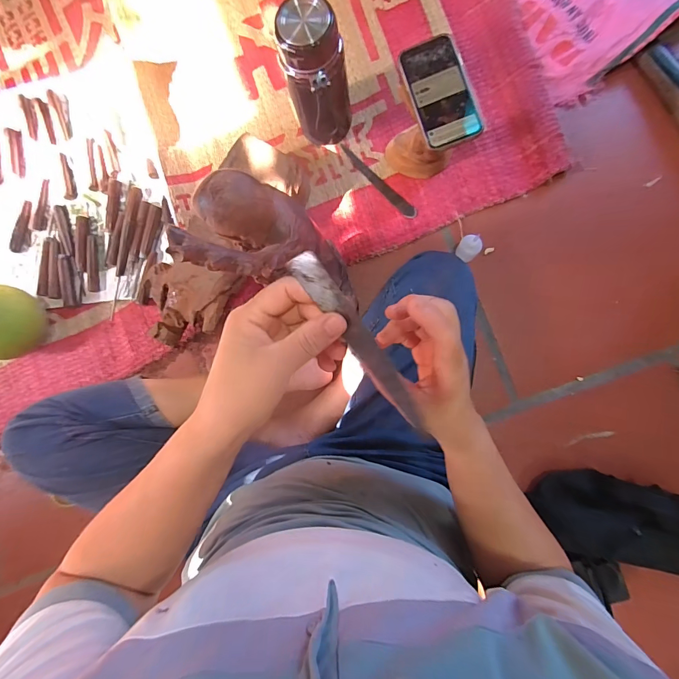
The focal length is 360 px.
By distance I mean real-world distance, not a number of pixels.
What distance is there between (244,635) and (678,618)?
71.4 centimetres

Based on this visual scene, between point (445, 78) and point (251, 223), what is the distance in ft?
1.267

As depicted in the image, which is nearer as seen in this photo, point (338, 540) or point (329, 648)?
point (329, 648)

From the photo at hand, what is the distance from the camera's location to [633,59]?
0.609 m

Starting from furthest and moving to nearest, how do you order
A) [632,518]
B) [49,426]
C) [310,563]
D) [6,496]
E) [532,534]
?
1. [6,496]
2. [632,518]
3. [49,426]
4. [532,534]
5. [310,563]

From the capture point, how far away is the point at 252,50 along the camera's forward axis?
0.713 m

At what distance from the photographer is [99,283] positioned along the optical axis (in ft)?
2.334

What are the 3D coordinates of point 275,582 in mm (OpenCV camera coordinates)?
(-45, 170, 253)

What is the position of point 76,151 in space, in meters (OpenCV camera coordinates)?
(-0.527, -0.376, 0.721)

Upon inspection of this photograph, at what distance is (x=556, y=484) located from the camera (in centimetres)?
57.1

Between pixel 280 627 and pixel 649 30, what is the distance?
0.930 metres

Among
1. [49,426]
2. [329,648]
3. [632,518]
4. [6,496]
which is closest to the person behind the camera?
[329,648]

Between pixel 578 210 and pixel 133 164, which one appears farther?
pixel 133 164

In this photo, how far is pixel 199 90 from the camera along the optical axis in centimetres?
71.8

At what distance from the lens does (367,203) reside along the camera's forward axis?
66.6 cm

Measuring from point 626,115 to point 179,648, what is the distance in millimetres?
908

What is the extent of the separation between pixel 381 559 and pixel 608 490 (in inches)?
18.73

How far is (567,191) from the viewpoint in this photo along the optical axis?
0.626m

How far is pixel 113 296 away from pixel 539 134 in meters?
0.841

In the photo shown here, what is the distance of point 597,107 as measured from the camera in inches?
24.64

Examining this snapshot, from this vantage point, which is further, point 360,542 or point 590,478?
point 590,478

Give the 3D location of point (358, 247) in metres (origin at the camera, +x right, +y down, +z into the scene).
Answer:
(0.035, -0.170, 0.662)

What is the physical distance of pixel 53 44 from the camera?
756 mm
